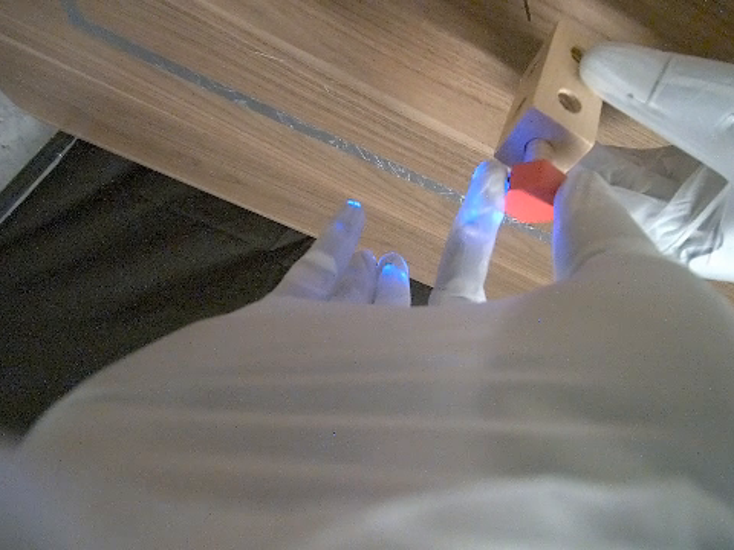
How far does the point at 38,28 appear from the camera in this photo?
0.41 m

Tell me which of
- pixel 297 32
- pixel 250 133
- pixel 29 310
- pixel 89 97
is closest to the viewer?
pixel 297 32

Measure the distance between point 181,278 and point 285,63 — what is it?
0.39 m

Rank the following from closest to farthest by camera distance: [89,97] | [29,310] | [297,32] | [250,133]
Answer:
[297,32]
[250,133]
[89,97]
[29,310]

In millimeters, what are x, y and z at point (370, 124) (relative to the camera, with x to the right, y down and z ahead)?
(7, -136, 341)

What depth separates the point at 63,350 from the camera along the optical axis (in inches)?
21.39

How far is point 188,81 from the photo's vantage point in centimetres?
39.1

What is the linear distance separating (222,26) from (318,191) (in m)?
0.20

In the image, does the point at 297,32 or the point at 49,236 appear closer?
the point at 297,32

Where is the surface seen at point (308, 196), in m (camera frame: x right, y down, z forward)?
(-0.079, -0.103, 0.504)

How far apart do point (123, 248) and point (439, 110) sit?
0.54 metres

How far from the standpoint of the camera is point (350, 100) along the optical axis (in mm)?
324

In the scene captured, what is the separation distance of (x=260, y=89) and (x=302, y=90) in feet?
0.16

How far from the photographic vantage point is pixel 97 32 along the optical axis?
15.01 inches

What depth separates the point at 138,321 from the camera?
565mm

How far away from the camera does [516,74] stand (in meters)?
0.24

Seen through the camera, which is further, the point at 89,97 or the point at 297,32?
the point at 89,97

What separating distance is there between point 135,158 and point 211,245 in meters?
0.16

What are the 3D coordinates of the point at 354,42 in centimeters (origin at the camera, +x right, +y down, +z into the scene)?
(-0.8, -16.8, 27.5)

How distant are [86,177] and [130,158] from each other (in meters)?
0.07

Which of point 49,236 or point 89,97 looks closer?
point 89,97

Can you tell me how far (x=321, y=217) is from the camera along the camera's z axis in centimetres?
54.4

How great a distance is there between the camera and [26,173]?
1.959 feet
